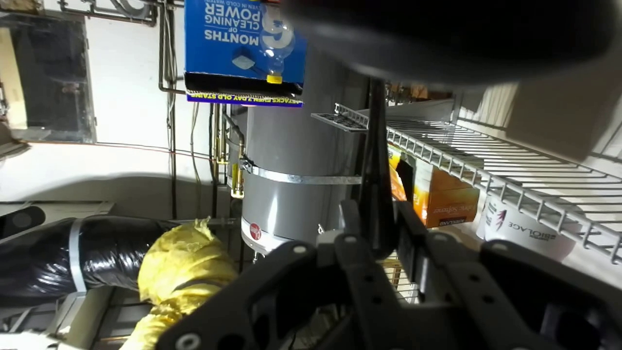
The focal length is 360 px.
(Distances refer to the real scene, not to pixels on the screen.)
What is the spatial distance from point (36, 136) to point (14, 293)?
1.016 metres

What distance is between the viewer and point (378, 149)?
161 millimetres

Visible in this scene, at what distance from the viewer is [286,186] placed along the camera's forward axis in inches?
55.89

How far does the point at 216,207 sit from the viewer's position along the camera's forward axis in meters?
2.571

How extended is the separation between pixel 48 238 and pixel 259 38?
1621 millimetres

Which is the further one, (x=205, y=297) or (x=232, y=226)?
(x=232, y=226)

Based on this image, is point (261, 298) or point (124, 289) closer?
point (261, 298)

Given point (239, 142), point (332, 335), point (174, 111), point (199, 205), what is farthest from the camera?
point (199, 205)

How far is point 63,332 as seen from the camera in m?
1.584

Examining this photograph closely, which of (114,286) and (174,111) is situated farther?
(174,111)

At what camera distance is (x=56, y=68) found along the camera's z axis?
215.1 centimetres

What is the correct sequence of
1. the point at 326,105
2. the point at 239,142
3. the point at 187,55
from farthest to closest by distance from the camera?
the point at 239,142 > the point at 326,105 > the point at 187,55

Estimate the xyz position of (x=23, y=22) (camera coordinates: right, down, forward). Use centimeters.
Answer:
(-166.6, -89.2, 204.9)

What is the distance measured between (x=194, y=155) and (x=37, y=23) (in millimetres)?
1142

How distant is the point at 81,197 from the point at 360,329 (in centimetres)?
278.9

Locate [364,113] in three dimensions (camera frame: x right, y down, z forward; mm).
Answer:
(122, -154, 859)

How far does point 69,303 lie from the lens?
5.742 feet

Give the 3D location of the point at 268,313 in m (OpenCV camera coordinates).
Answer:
(-0.012, 0.037, 0.098)

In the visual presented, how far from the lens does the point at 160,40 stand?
219.9 cm

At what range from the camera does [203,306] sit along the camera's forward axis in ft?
0.305

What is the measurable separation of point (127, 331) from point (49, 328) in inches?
15.28

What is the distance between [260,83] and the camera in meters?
0.895

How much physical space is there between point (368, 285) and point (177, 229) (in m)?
2.030
